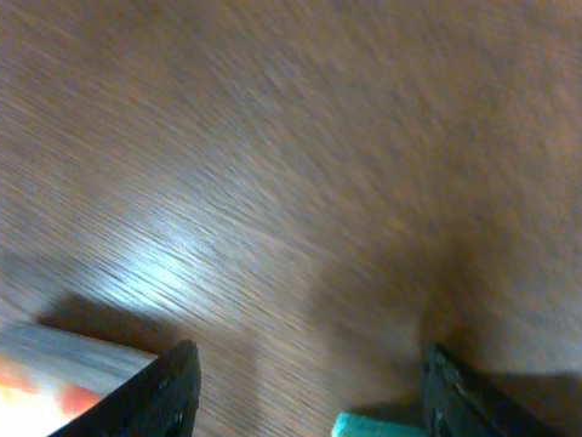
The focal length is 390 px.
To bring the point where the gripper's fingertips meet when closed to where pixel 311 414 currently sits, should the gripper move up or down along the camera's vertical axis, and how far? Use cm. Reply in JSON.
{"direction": "down", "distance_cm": 2.2}

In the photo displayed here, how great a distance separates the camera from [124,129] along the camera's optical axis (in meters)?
0.125

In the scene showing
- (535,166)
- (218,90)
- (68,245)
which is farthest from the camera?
(68,245)

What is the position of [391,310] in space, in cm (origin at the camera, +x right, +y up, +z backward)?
(2.6, -2.3, -9.9)

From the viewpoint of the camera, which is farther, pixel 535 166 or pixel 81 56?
pixel 81 56

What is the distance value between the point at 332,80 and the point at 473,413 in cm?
7.7

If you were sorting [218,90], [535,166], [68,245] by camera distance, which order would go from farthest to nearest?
[68,245] → [218,90] → [535,166]

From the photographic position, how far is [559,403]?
0.285 ft

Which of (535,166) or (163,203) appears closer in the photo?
(535,166)

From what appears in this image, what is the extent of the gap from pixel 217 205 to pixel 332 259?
0.037m

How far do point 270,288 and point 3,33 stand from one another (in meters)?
0.129

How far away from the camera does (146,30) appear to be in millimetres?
117

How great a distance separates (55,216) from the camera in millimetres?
142

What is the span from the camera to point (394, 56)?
91 mm

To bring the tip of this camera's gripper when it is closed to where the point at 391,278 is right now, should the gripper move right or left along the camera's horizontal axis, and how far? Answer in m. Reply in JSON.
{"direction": "right", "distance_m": 0.021}

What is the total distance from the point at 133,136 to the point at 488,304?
0.363 feet

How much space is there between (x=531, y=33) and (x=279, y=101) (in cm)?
5.9

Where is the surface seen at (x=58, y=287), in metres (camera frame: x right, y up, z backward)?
(-0.085, -0.025, -0.147)

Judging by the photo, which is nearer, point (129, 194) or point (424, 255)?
point (424, 255)

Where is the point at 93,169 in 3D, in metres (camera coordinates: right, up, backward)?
(-0.065, 0.016, -0.132)

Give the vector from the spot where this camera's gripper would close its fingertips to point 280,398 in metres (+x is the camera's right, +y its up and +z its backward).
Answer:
(-0.007, -0.019, -0.021)

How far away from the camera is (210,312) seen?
0.122 metres

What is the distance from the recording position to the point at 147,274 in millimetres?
129

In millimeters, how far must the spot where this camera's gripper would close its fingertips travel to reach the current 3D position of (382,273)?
28

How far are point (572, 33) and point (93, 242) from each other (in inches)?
5.73

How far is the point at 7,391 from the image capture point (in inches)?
4.80

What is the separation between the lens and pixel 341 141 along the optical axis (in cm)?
9.9
